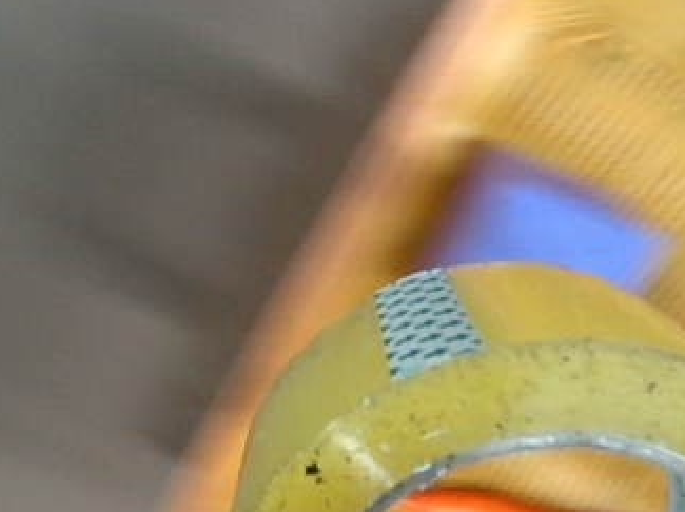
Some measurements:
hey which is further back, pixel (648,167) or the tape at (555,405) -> Pixel (648,167)
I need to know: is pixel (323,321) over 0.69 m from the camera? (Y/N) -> N
